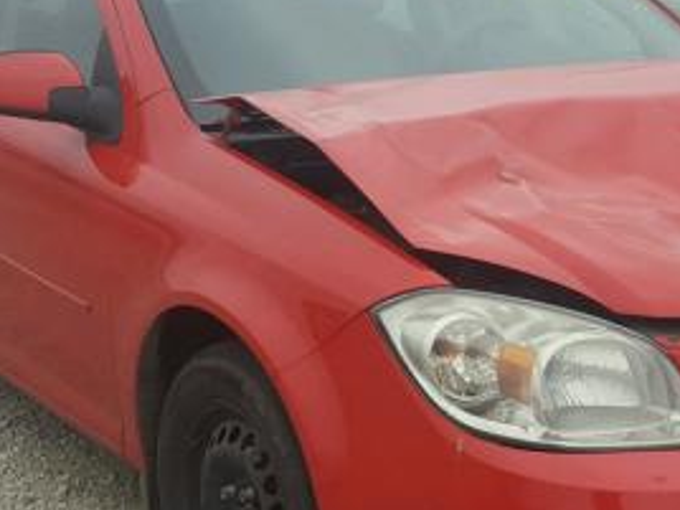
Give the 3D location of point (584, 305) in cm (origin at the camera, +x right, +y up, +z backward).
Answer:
(41, -8, -244)

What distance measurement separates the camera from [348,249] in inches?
102

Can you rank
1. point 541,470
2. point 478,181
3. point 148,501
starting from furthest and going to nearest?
point 148,501
point 478,181
point 541,470

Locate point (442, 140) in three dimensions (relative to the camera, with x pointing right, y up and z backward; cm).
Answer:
(19, 22, -279)

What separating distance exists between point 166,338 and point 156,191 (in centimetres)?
30

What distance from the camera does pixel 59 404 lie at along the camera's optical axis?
362 centimetres

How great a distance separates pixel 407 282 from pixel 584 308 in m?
0.30

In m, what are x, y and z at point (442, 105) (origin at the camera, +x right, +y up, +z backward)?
(0.21, 0.30, -2.95)

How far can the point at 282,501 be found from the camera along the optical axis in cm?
272

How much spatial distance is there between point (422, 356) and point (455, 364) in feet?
0.18

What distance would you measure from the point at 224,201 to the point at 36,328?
3.17 feet

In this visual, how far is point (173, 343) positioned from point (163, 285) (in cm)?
16

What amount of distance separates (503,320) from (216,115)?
3.09ft

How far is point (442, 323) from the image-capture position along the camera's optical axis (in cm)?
243

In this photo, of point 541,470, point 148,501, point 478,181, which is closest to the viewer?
point 541,470

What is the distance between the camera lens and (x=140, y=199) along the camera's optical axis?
310 centimetres

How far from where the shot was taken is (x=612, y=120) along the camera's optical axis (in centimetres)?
289

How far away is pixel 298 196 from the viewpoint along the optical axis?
2745mm

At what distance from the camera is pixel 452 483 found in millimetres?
2355

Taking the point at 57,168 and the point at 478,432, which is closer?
the point at 478,432

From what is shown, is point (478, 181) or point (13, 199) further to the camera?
point (13, 199)

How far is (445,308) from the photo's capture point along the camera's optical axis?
8.02ft

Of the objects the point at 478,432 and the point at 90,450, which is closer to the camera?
the point at 478,432
